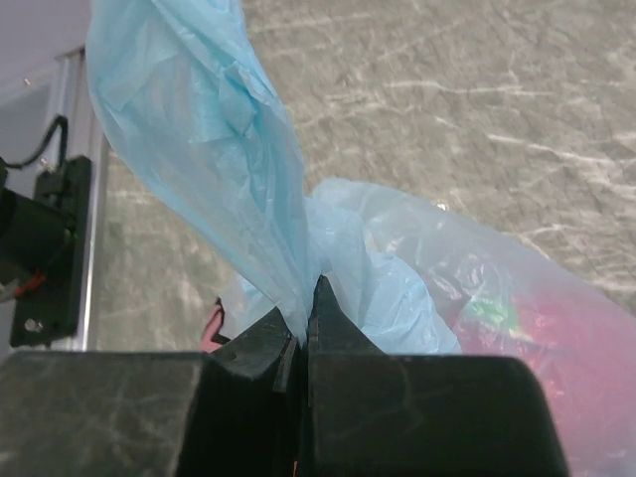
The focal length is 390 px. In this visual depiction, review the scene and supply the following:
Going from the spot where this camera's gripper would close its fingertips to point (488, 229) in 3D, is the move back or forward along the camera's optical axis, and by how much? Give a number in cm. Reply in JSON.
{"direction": "forward", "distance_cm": 12.3}

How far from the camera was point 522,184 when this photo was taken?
0.909ft

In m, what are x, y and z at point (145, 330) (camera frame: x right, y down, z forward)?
(-0.153, 0.080, 0.330)

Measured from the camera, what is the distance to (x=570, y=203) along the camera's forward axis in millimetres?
262

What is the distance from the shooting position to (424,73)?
1.111 feet

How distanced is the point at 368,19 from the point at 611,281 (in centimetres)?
31.2

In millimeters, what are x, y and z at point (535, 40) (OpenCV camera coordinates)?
(172, -161, 317)

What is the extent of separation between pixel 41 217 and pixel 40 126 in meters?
0.200

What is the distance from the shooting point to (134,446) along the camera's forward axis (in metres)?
0.029

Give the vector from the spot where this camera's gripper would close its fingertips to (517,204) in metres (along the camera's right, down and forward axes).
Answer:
(0.140, -0.041, 0.124)

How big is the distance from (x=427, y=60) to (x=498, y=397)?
0.362 m

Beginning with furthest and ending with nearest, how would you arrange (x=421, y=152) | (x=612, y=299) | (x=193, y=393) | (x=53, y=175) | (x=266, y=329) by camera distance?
(x=53, y=175) → (x=421, y=152) → (x=612, y=299) → (x=266, y=329) → (x=193, y=393)

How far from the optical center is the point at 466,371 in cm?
3.3

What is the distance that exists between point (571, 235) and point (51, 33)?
628mm

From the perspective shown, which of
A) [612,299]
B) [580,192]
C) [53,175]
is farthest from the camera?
[53,175]

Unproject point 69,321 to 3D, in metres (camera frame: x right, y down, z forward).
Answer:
(-0.232, 0.077, 0.350)

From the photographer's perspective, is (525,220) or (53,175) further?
(53,175)

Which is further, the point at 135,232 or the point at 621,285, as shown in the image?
the point at 135,232

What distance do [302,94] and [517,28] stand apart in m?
0.194

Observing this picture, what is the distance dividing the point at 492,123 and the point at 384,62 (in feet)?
0.389

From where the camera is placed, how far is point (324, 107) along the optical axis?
1.178ft

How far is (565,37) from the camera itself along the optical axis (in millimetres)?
309

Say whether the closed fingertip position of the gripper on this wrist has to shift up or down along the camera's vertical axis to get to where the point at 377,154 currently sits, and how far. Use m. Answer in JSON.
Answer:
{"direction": "up", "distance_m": 0.086}

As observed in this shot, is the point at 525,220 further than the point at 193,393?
Yes

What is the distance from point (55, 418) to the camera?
31 mm

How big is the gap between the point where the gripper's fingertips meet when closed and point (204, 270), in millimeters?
210

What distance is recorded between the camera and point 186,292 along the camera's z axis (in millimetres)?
332
